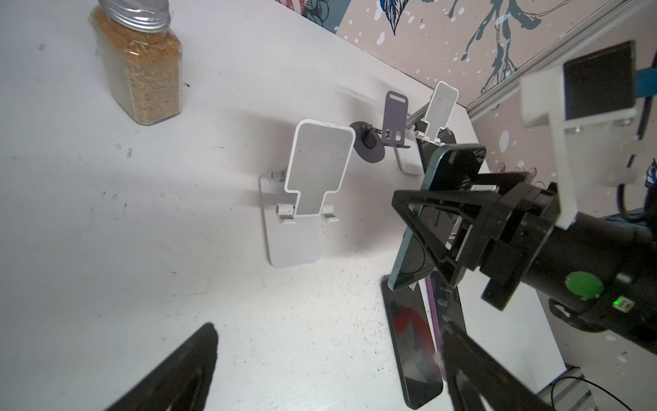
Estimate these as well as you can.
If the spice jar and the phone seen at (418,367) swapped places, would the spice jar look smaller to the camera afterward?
yes
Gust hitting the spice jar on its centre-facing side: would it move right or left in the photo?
left
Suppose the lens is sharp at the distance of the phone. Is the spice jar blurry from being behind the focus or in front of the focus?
in front of the focus
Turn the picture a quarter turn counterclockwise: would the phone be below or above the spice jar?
above
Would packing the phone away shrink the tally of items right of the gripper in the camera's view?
yes
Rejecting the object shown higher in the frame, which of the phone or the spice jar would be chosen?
the phone
